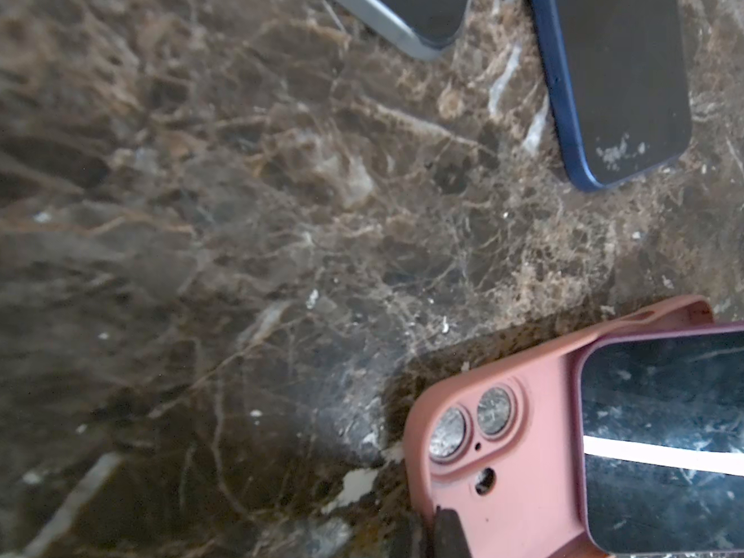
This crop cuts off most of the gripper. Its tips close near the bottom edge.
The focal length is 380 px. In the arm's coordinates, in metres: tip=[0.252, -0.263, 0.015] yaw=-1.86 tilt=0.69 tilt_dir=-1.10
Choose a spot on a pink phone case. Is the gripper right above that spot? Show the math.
Pink phone case: pixel (535, 553)
Going straight down, the gripper lands at: (408, 522)
Error right in the picture ≈ 0.046 m
Error up in the picture ≈ -0.022 m
Picture right, in the arm's axes = (cos(yaw), sin(yaw)) = (cos(-1.86), sin(-1.86)) = (-0.285, -0.958)
Picture up, in the arm's axes = (-sin(yaw), cos(yaw)) = (0.958, -0.285)
Move = error right · picture right + error up · picture up = 0.046 · (-0.285, -0.958) + (-0.022) · (0.958, -0.285) = (-0.034, -0.038) m
Target = tip + move = (0.252, -0.263) + (-0.034, -0.038) = (0.218, -0.301) m
Distance to move = √((-0.034)² + (-0.038)²) = 0.051 m
Lined up (within 0.02 m)? 0.051 ≥ 0.02, so no
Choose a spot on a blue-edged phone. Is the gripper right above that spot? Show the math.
Blue-edged phone: pixel (610, 43)
Going straight down, the gripper lands at: (408, 522)
Error right in the picture ≈ 0.069 m
Error up in the picture ≈ 0.134 m
Picture right, in the arm's axes = (cos(yaw), sin(yaw)) = (cos(-1.86), sin(-1.86)) = (-0.285, -0.958)
Picture up, in the arm's axes = (-sin(yaw), cos(yaw)) = (0.958, -0.285)
Move = error right · picture right + error up · picture up = 0.069 · (-0.285, -0.958) + 0.134 · (0.958, -0.285) = (0.109, -0.104) m
Target = tip + move = (0.252, -0.263) + (0.109, -0.104) = (0.361, -0.367) m
Distance to move = √(0.109² + (-0.104)²) = 0.151 m
Lined up (within 0.02 m)? 0.151 ≥ 0.02, so no
